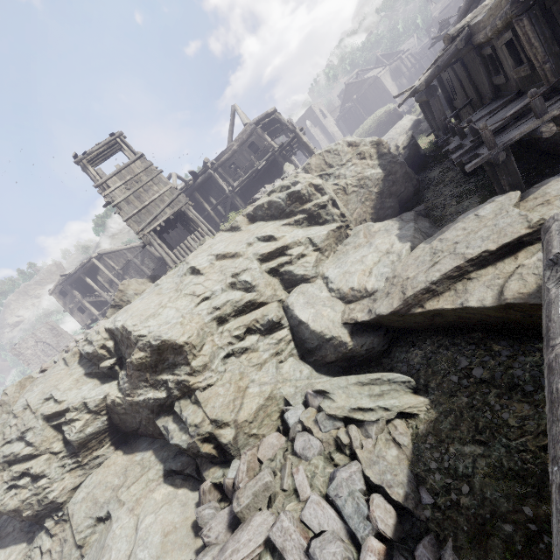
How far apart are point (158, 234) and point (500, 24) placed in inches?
734

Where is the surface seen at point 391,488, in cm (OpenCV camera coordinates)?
(210, 393, 528)

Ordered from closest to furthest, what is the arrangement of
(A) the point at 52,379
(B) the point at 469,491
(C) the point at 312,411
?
(B) the point at 469,491
(C) the point at 312,411
(A) the point at 52,379

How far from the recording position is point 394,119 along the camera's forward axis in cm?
3512

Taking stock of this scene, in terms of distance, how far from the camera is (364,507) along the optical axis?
5.10 meters

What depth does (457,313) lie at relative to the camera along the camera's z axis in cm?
651

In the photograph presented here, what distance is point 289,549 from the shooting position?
16.8 ft

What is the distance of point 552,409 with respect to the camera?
2.41m

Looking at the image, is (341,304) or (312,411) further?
(341,304)

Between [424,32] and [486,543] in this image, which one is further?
[424,32]

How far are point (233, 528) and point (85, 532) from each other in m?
6.18

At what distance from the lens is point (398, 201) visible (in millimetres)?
15508

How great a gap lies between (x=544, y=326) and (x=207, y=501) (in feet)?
28.4

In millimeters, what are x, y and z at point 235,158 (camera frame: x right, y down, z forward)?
(-3820, -10475, 24203)

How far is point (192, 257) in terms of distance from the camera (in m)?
11.5

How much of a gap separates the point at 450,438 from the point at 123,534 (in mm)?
9065

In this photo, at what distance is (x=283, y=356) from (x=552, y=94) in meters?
11.3

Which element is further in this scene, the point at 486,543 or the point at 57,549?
the point at 57,549

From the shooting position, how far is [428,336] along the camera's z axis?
8016mm

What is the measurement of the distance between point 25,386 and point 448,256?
16319 mm

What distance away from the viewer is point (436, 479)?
527cm

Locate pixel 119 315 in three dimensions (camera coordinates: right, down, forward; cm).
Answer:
(-574, 127, 1001)

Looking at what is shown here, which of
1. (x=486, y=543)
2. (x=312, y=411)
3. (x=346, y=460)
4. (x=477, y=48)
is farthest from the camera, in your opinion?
(x=477, y=48)
